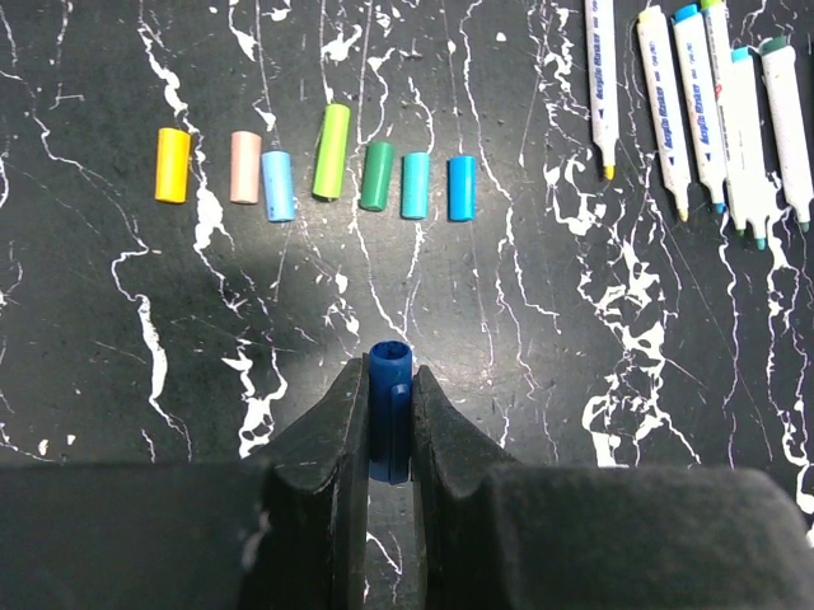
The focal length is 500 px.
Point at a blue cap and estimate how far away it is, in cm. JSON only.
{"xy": [275, 162], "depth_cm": 22.2}
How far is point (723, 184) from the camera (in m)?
0.286
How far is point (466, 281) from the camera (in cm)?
25.9
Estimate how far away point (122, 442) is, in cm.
23.1
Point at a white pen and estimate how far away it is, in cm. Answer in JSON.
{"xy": [600, 32], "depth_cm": 25.0}
